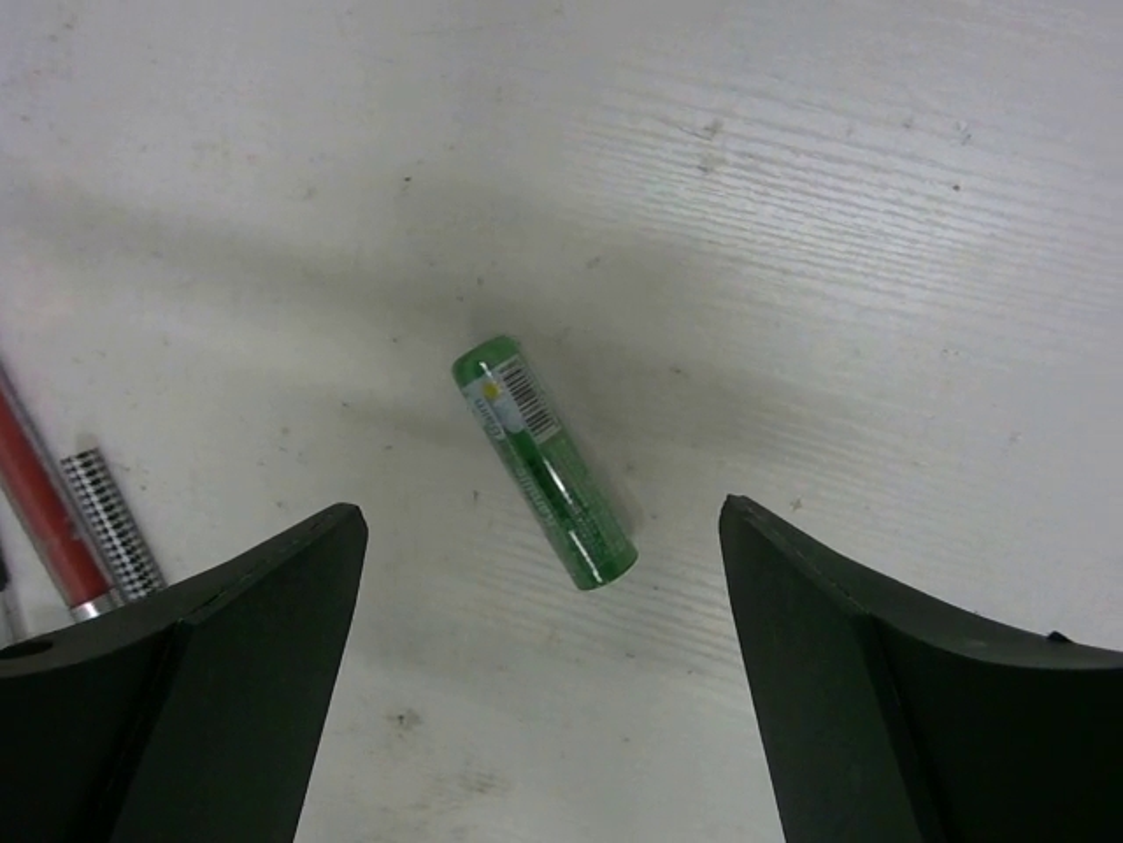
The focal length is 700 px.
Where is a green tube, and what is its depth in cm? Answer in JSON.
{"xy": [513, 408], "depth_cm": 16.9}
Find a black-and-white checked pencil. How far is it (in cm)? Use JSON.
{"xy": [130, 562], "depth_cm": 21.3}
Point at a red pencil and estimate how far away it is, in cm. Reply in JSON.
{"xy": [37, 492], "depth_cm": 20.6}
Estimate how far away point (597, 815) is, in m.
0.214
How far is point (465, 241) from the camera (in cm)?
17.8
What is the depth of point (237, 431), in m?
0.200
